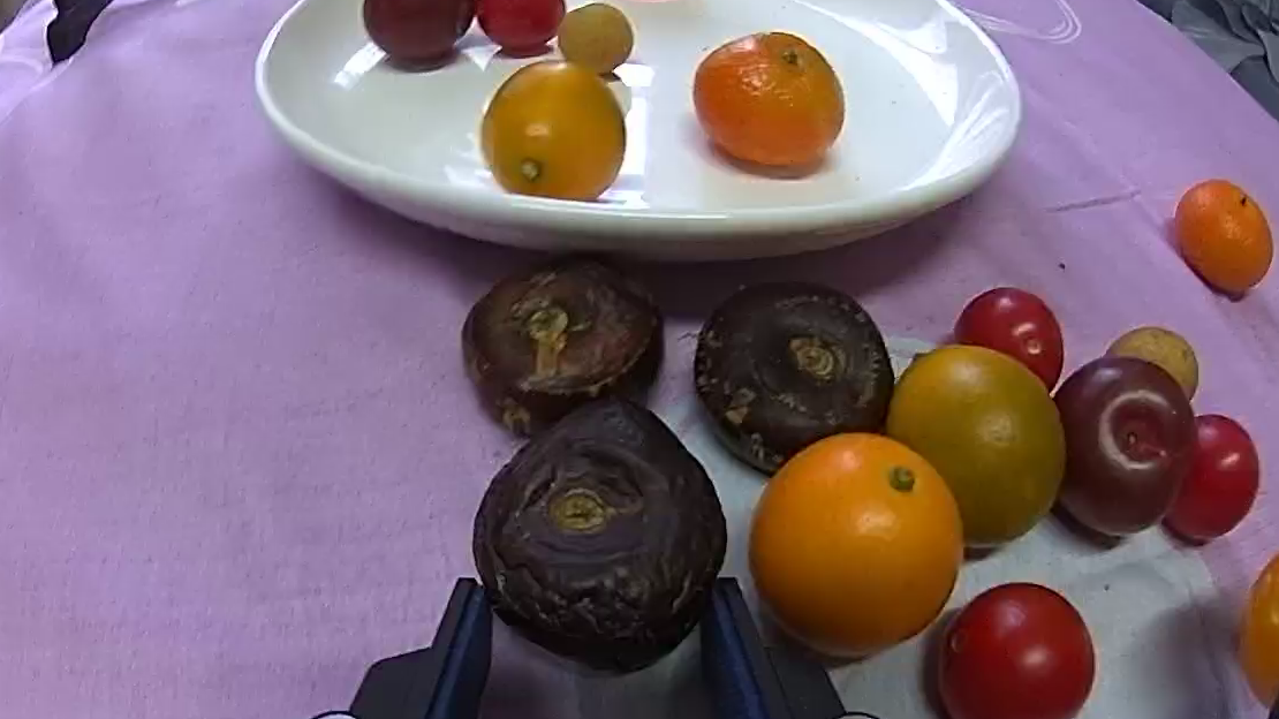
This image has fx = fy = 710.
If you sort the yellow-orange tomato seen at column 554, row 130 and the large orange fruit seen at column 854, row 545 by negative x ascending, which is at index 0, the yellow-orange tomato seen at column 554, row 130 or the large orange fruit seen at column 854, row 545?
The large orange fruit
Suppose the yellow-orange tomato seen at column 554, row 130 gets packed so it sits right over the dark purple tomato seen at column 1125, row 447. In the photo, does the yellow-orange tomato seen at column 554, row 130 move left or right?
Right
